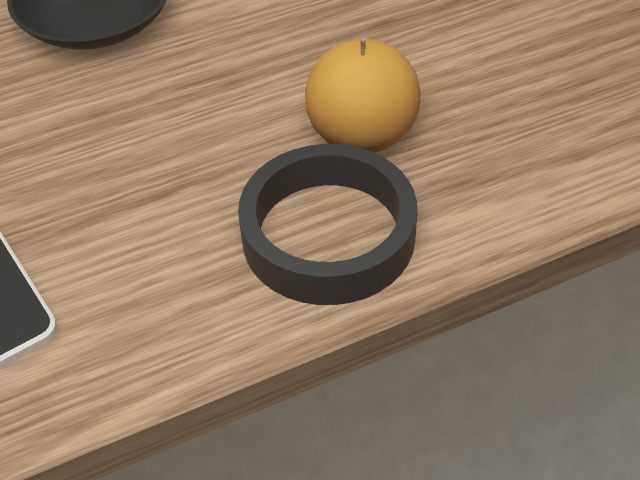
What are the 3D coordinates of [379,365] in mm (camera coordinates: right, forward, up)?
(96, 1521, -203)

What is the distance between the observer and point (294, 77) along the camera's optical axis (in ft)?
1.98

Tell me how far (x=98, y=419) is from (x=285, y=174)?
0.17 m

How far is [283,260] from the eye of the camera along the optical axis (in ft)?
1.56

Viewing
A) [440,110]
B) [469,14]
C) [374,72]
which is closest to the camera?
[374,72]

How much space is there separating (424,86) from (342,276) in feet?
0.59

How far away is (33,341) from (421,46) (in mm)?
314

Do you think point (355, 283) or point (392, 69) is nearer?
point (355, 283)

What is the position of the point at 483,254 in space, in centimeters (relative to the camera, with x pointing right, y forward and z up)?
(8.7, 50.4, -0.8)

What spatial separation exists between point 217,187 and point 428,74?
160mm

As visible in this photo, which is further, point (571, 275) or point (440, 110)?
point (440, 110)

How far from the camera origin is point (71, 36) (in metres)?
0.63

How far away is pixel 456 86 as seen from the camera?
593 millimetres

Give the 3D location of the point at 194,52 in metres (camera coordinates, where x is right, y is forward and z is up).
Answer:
(-0.083, 0.623, 0.124)

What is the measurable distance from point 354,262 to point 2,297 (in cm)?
18.2

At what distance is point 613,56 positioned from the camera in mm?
607

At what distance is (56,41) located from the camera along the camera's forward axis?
1.955 feet

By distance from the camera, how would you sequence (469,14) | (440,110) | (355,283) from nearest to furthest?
(355,283) < (440,110) < (469,14)

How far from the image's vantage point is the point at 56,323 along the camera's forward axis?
1.569 ft

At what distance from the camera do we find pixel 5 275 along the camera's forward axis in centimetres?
49.4

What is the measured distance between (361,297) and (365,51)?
0.455 ft

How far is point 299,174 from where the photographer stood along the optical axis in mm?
528
